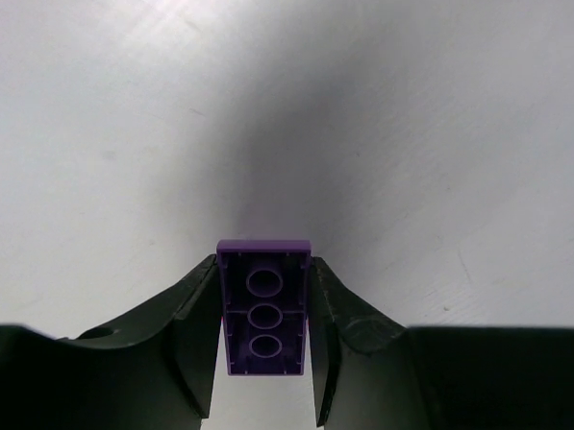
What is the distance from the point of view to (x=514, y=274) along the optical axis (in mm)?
189

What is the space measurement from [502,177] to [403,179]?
0.043 m

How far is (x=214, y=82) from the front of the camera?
0.139 metres

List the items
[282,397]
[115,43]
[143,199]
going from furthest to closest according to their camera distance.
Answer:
[282,397] > [143,199] > [115,43]

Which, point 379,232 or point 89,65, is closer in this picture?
point 89,65

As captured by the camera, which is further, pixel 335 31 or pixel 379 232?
pixel 379 232

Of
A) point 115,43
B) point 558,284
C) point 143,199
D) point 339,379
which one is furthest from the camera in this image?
point 558,284

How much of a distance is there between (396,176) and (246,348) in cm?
9.5

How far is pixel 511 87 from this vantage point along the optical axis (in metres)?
0.144

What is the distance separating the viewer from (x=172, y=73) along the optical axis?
13.7cm

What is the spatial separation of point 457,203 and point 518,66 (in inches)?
2.26

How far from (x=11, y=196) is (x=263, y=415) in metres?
0.190

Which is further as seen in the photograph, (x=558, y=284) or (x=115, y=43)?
(x=558, y=284)

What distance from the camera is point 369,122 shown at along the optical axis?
14.9 cm

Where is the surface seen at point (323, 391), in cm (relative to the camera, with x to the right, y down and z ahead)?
(0.9, 4.2, 8.8)

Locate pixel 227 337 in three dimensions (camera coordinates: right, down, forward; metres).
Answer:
(-0.023, 0.046, 0.141)

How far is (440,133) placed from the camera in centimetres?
15.2

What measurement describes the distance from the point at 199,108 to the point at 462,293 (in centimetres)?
15.6

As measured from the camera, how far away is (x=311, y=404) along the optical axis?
235mm

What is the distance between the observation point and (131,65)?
0.442 ft

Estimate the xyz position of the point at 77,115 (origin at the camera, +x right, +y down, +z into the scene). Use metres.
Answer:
(-0.080, -0.038, 0.142)

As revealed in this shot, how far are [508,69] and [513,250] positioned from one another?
87 millimetres

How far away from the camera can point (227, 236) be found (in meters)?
0.172
